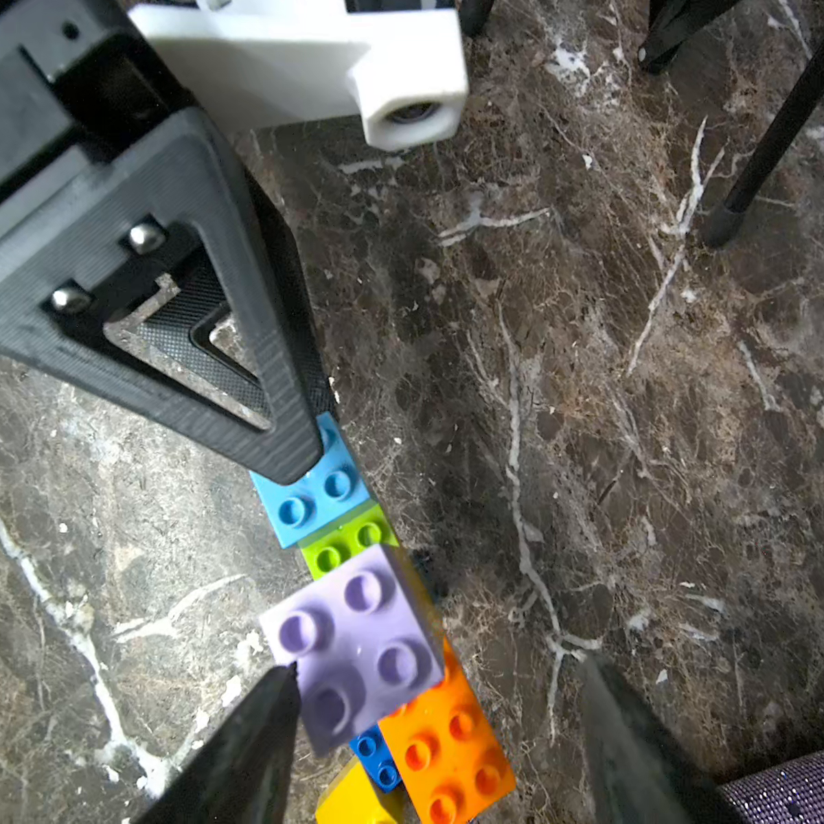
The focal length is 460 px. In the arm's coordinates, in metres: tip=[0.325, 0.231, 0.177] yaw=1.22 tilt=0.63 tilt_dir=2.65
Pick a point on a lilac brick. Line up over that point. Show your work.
Lilac brick: at (353, 633)
Going straight down, the gripper lands at: (429, 666)
Gap right in the image ≈ -0.019 m
Gap up in the image ≈ 0.007 m
Image right, in the arm's axes = (cos(yaw), sin(yaw)) = (cos(1.22), sin(1.22)) = (0.344, 0.939)
Image up, in the arm's axes = (-sin(yaw), cos(yaw)) = (-0.939, 0.344)
Move = gap right * image right + gap up * image up = -0.019 * (0.344, 0.939) + 0.007 * (-0.939, 0.344) = (-0.013, -0.015) m
Goal = tip + move = (0.325, 0.231) + (-0.013, -0.015) = (0.312, 0.216) m
Distance to move = sqrt((-0.013)^2 + (-0.015)^2) = 0.01985 m
Lined up to begin with (within 0.02 m)? 0.01985 < 0.02, so yes
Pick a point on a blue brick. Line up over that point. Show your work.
Blue brick: at (303, 505)
Going straight down, the gripper lands at: (429, 666)
Gap right in the image ≈ -0.037 m
Gap up in the image ≈ 0.034 m
Image right, in the arm's axes = (cos(yaw), sin(yaw)) = (cos(1.22), sin(1.22)) = (0.344, 0.939)
Image up, in the arm's axes = (-sin(yaw), cos(yaw)) = (-0.939, 0.344)
Move = gap right * image right + gap up * image up = -0.037 * (0.344, 0.939) + 0.034 * (-0.939, 0.344) = (-0.045, -0.023) m
Goal = tip + move = (0.325, 0.231) + (-0.045, -0.023) = (0.280, 0.208) m
Distance to move = sqrt((-0.045)^2 + (-0.023)^2) = 0.051 m
Lined up to begin with (within 0.02 m)? 0.051 >= 0.02, so no
